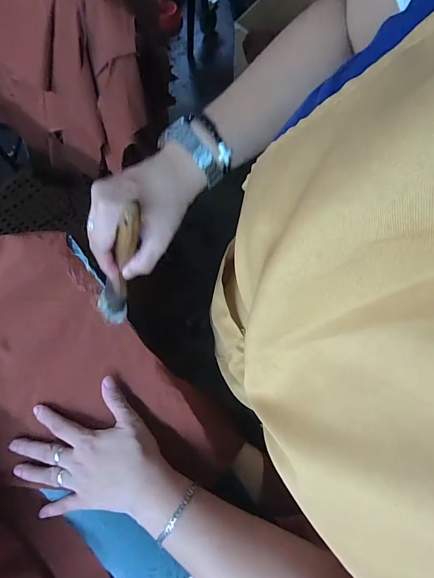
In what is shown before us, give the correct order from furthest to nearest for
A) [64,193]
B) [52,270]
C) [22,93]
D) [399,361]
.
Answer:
[64,193]
[22,93]
[52,270]
[399,361]

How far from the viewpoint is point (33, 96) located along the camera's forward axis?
0.710 m

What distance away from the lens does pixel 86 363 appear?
1.237 ft

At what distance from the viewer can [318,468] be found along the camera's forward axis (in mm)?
175

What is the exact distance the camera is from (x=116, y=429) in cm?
33.7

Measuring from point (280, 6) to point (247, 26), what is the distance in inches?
5.50

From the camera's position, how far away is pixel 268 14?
3.677ft

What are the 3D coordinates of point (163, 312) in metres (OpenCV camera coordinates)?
(-0.195, 0.094, 1.204)

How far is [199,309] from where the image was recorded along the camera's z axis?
1248mm

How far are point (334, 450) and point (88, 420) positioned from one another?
0.280 metres

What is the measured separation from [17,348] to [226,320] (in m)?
0.247

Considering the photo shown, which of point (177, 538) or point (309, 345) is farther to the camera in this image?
point (177, 538)

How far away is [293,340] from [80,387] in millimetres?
278

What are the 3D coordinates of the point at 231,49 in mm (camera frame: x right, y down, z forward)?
(59, -1015, 1504)

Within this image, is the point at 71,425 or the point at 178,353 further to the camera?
the point at 178,353

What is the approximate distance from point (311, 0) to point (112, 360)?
1351mm

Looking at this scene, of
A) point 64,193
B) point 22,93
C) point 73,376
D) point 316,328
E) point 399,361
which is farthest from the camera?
point 64,193

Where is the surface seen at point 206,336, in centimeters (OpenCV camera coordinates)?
(-4.0, 18.2, 121.4)

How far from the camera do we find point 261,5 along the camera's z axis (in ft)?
3.675

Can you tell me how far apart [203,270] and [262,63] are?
3.242ft

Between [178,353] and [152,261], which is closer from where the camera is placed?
[152,261]

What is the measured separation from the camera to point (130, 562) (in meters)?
0.317

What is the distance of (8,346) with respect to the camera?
38.0cm
